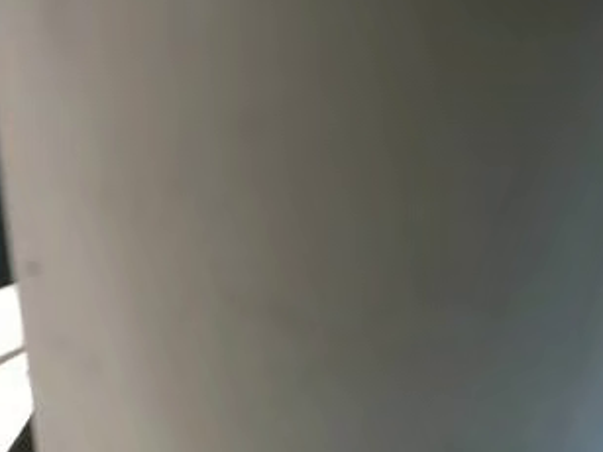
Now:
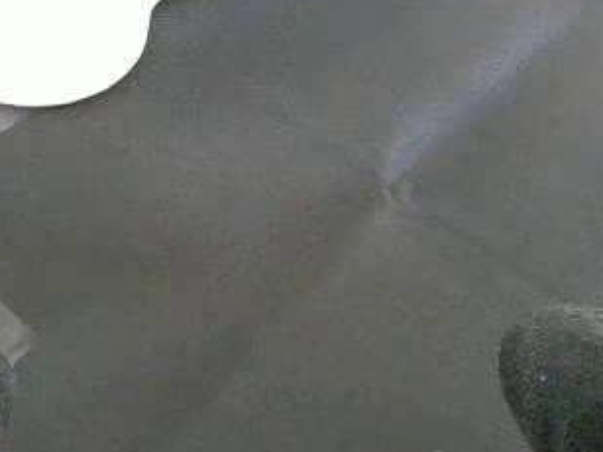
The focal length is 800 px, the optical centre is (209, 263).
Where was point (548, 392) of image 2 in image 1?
on the gripper
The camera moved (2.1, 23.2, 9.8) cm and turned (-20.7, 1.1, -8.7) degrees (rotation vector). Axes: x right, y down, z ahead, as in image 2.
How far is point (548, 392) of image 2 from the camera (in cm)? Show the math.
Match in image 1: it moves with the camera, so can't triangulate
Depth: about 9.0 cm
